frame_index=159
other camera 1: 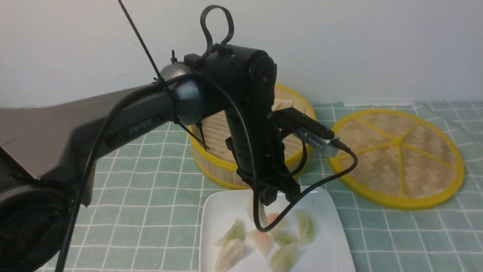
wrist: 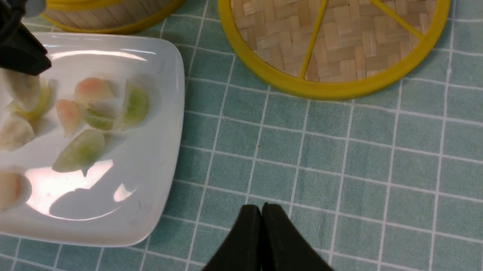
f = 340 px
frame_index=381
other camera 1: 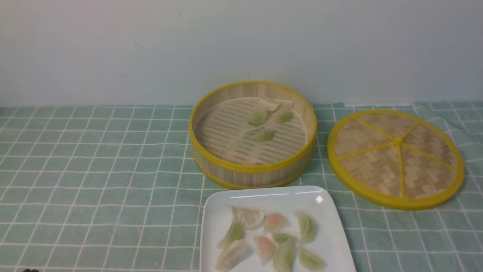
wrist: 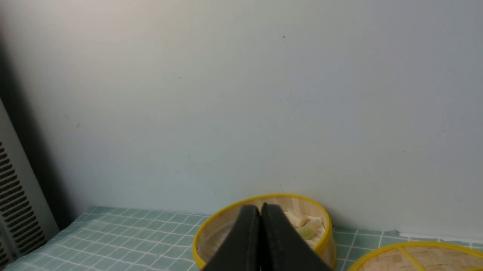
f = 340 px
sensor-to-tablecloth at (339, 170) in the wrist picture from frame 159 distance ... 355 mm
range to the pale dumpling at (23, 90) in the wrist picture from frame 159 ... 323 mm
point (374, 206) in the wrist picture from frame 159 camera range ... 344 mm
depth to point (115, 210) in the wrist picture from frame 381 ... 1078 mm
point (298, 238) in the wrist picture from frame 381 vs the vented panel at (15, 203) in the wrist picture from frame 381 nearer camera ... Point (298, 238) in the wrist picture from frame 381
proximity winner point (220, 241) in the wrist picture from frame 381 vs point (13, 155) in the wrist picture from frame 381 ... Point (220, 241) in the wrist picture from frame 381
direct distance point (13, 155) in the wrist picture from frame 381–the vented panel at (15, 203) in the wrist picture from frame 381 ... 138 mm
